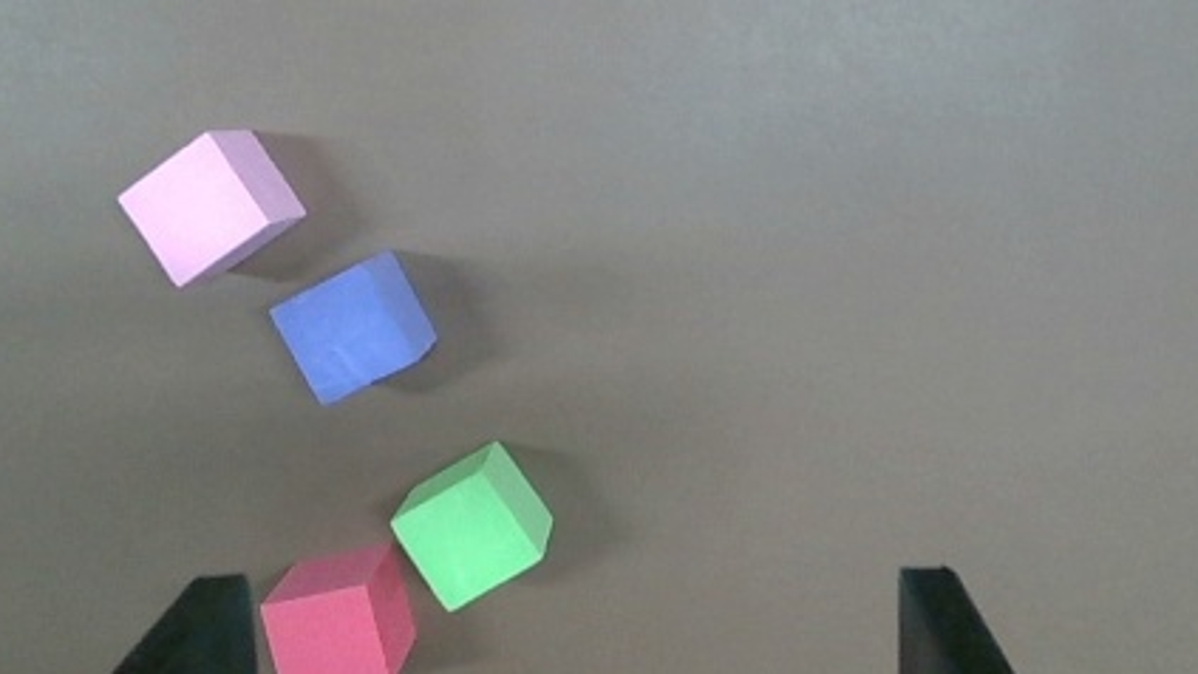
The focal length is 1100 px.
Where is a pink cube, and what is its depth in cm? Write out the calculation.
Location: (208, 208)
Edge pixels: (147, 247), (274, 162)
Size in the image = sqrt((274 - 147)^2 + (247 - 162)^2) = 153 px
Real size ≈ 8.1 cm
Depth = focal length * real size / size in the image = 1100 * 8.1 / 153 = 58.2 cm
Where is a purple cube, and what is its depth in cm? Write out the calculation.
Location: (352, 327)
Edge pixels: (297, 359), (418, 298)
Size in the image = sqrt((418 - 297)^2 + (359 - 298)^2) = 136 px
Real size ≈ 7.1 cm
Depth = focal length * real size / size in the image = 1100 * 7.1 / 136 = 57.4 cm
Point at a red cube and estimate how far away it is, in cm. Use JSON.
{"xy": [338, 624], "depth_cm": 59.1}
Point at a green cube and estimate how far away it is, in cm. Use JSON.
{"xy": [474, 525], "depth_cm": 58.5}
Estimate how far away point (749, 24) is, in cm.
61.9
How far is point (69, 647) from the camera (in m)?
0.663
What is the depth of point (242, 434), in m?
0.649
